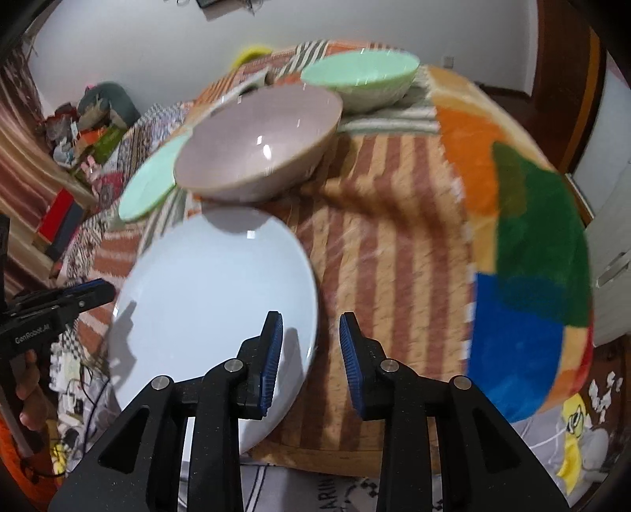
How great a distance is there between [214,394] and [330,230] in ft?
0.441

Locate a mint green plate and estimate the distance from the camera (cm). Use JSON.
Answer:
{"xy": [150, 189], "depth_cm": 32.2}

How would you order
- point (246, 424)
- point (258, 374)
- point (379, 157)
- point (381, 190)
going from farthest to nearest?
1. point (379, 157)
2. point (381, 190)
3. point (246, 424)
4. point (258, 374)

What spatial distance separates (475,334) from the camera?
0.125 metres

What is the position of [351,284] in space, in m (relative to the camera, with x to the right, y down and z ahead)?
(0.027, 0.014, 0.153)

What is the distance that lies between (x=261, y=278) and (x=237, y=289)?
0.067ft

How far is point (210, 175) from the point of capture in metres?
0.210

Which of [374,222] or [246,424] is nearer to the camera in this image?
[246,424]

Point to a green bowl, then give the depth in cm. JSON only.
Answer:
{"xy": [363, 75], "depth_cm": 25.6}

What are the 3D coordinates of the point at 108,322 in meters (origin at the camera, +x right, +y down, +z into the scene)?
(-0.256, 0.077, 0.227)

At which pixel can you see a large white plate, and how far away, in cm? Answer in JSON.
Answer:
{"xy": [213, 292], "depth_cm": 16.6}

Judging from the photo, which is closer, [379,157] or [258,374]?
[258,374]

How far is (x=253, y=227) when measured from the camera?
0.166m

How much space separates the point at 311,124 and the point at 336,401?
215mm

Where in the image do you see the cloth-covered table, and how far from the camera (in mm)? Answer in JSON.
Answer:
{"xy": [394, 236], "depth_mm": 152}

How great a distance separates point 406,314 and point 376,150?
0.138 metres

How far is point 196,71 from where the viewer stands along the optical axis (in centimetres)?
106.0

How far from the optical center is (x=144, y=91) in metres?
1.063

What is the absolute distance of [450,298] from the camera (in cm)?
12.9

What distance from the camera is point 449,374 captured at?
0.380 ft

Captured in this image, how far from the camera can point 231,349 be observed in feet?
0.462

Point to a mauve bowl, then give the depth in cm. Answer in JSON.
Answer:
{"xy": [260, 138], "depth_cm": 23.0}
